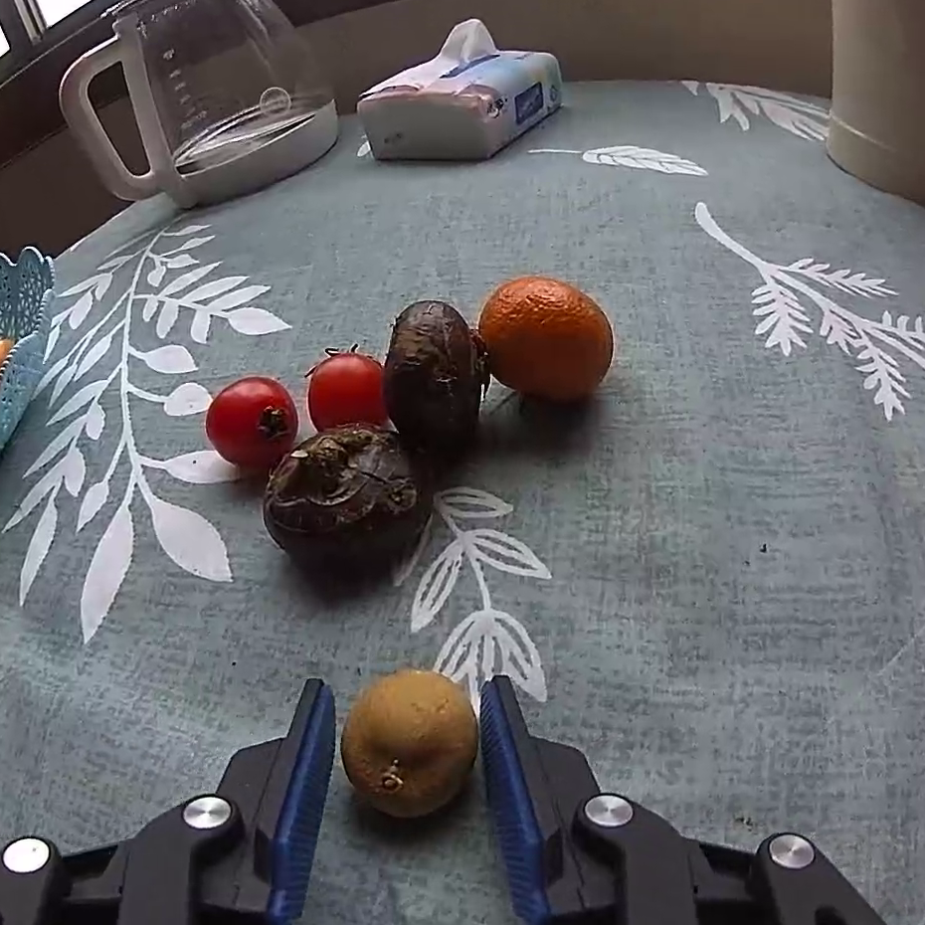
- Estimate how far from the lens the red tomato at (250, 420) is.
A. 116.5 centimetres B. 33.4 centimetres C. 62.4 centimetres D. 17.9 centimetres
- D. 17.9 centimetres
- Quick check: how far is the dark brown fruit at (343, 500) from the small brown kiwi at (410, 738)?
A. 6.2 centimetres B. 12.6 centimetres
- A. 6.2 centimetres
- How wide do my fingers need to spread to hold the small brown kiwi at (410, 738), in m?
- 0.025 metres
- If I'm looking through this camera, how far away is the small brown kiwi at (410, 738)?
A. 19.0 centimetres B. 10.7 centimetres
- B. 10.7 centimetres
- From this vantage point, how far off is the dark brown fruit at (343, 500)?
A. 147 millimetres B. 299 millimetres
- A. 147 millimetres
